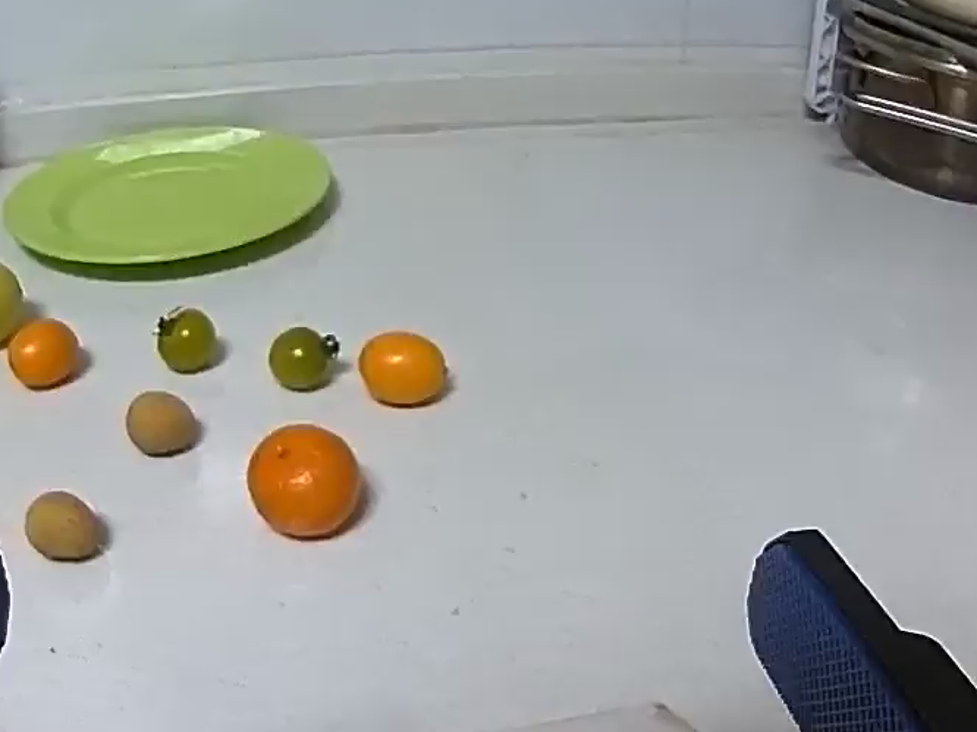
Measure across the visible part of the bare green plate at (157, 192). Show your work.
Actual size ≈ 22.0 cm
Edges: (4, 213), (331, 179)
Apparent size = √((331 - 4)² + (213 - 179)²) = 329 px
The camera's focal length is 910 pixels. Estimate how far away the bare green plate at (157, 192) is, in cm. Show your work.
Depth = focal length × actual size / apparent size = 910 × 22.0 / 329 = 60.9 cm
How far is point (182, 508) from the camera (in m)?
0.34
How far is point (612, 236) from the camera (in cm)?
55.3
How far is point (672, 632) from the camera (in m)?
0.28
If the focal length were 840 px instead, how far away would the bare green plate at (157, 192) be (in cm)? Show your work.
Depth = focal length × actual size / apparent size = 840 × 22.0 / 329 = 56.2 cm
